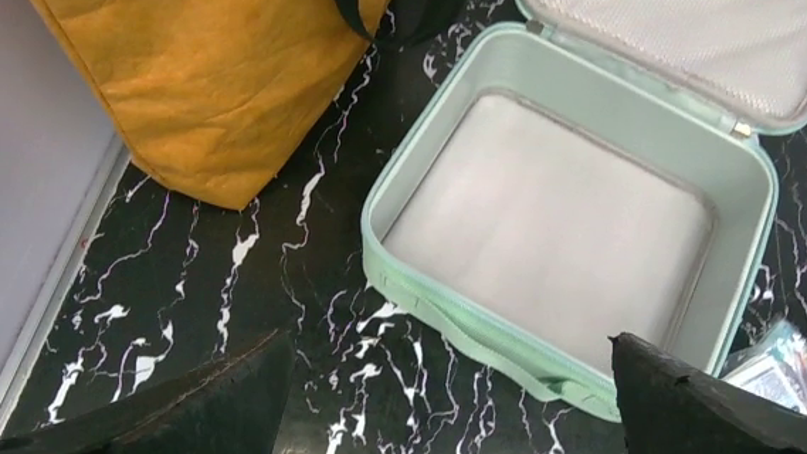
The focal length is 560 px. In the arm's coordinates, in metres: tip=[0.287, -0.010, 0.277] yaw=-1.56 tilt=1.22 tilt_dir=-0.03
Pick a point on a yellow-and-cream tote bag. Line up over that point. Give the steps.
Yellow-and-cream tote bag: pixel (199, 39)
Going straight down, the gripper lands at: (409, 425)
Gap right in the image ≈ -0.132 m
Gap up in the image ≈ 0.194 m
Image right, in the arm's axes = (cos(yaw), sin(yaw)) = (cos(-1.56), sin(-1.56)) = (0.011, -1.000)
Image up, in the arm's axes = (-sin(yaw), cos(yaw)) = (1.000, 0.011)
Move = gap right * image right + gap up * image up = -0.132 * (0.011, -1.000) + 0.194 * (1.000, 0.011) = (0.193, 0.134) m
Target = tip + move = (0.287, -0.010) + (0.193, 0.134) = (0.480, 0.124) m
Distance to move = sqrt(0.193^2 + 0.134^2) = 0.235 m
Lined up already (within 0.02 m)? 0.235 >= 0.02, so no
